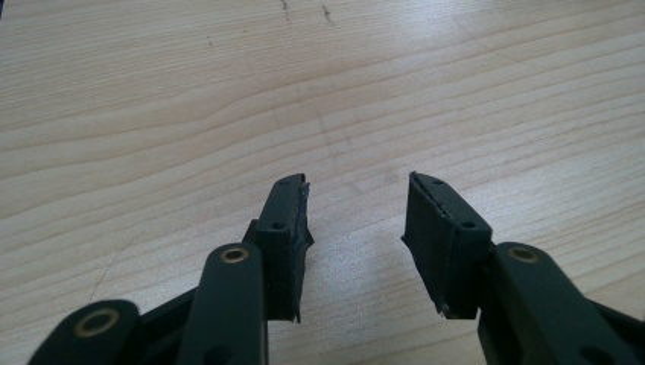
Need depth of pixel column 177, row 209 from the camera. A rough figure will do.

Pixel column 177, row 209 has a depth from the camera of 0.13 m.

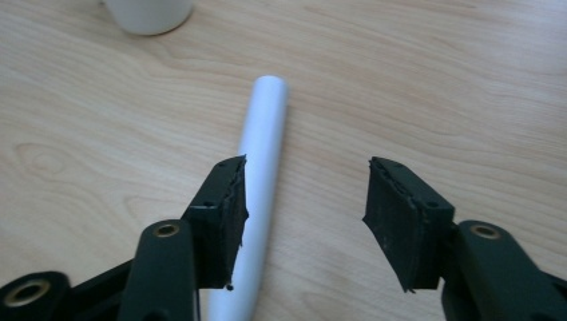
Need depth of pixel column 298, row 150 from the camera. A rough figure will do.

Pixel column 298, row 150 has a depth from the camera of 0.19 m.

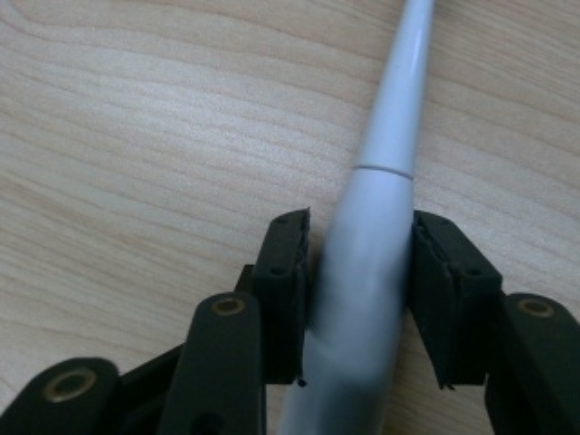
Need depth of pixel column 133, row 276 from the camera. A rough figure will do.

Pixel column 133, row 276 has a depth from the camera of 0.12 m.

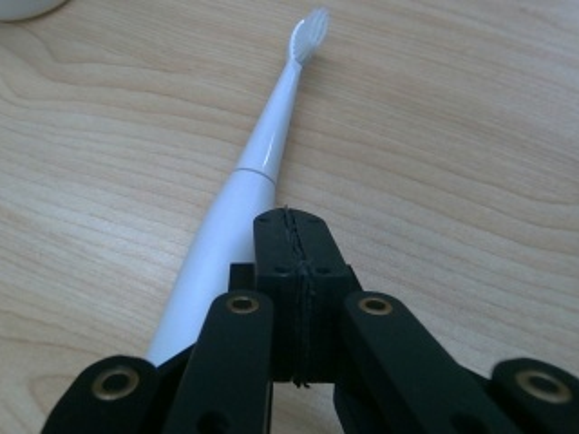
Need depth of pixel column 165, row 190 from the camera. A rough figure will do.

Pixel column 165, row 190 has a depth from the camera of 0.15 m.

